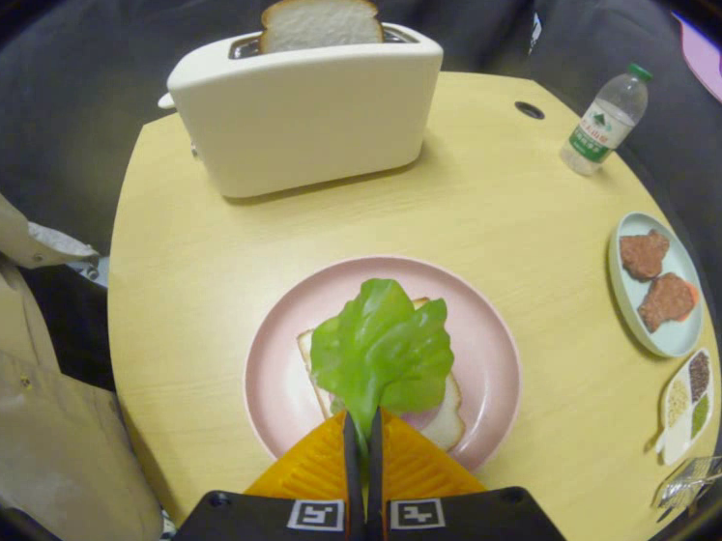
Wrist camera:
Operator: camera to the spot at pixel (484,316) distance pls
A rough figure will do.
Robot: about 9 inches
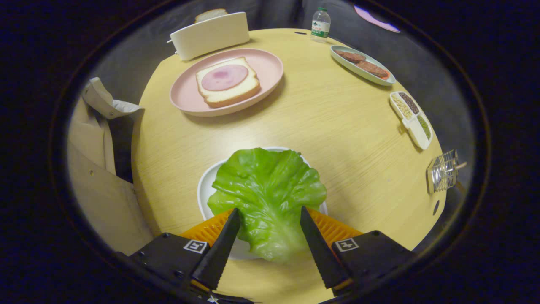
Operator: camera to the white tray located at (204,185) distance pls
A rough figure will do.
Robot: about 6 inches
